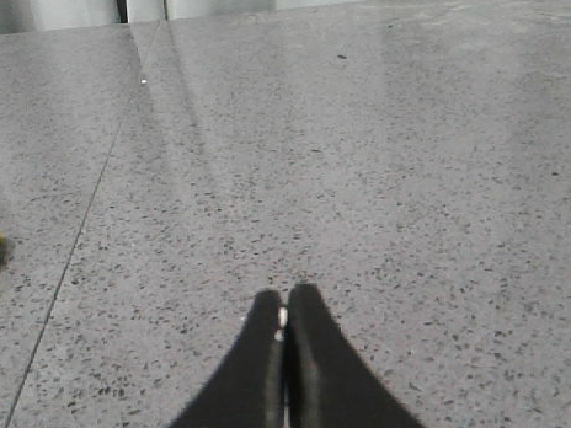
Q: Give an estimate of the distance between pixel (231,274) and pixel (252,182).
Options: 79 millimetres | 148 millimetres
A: 79 millimetres
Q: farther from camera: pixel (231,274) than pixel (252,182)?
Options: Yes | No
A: No
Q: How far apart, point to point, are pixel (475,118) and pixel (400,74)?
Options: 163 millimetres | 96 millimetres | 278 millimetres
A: 96 millimetres
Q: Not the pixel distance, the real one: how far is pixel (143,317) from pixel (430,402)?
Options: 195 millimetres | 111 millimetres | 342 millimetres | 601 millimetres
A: 111 millimetres
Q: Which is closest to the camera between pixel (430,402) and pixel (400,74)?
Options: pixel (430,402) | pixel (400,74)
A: pixel (430,402)
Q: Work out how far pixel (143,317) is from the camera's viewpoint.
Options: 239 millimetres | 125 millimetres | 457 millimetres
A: 239 millimetres
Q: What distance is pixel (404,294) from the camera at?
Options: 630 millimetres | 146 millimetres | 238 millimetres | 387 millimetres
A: 238 millimetres
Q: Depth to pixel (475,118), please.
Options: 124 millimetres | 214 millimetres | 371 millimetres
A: 371 millimetres
